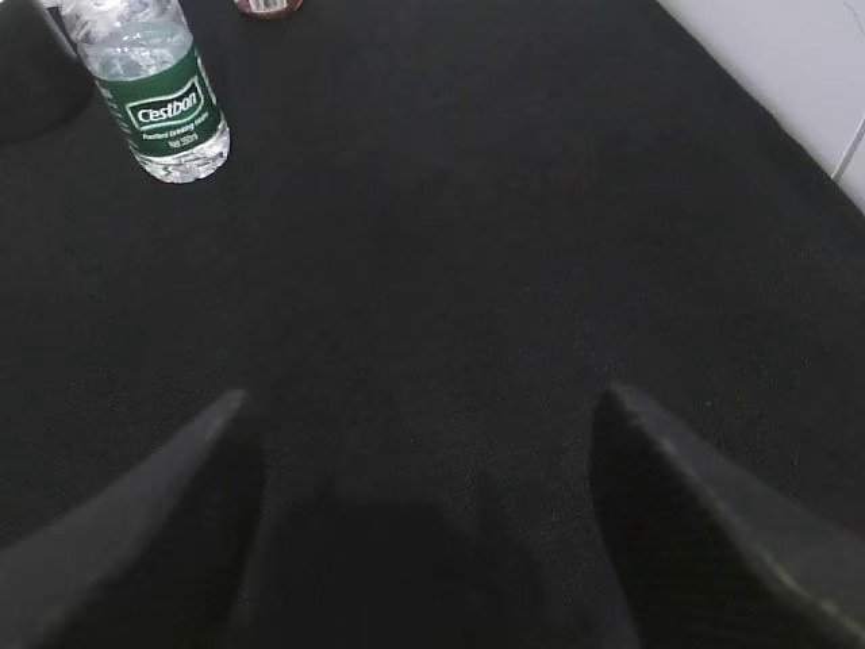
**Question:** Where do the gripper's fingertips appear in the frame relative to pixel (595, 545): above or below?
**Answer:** above

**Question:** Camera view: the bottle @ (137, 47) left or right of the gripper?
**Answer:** left

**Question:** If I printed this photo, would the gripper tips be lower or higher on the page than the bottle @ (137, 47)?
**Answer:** lower

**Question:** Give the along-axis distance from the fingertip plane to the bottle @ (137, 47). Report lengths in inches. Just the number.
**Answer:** 10.3

